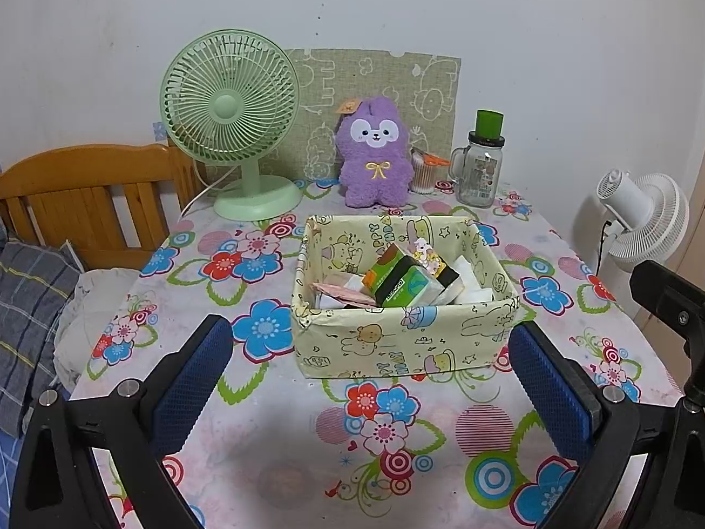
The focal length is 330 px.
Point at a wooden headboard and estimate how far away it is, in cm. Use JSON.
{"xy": [85, 192], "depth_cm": 63.8}
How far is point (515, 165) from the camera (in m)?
0.76
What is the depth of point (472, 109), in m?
0.69
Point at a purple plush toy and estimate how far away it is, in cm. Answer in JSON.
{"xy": [375, 156], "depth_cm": 59.6}
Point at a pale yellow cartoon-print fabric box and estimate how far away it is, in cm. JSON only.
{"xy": [393, 346], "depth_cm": 26.9}
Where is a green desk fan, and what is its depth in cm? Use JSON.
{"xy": [231, 116], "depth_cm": 42.8}
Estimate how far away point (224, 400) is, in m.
0.26
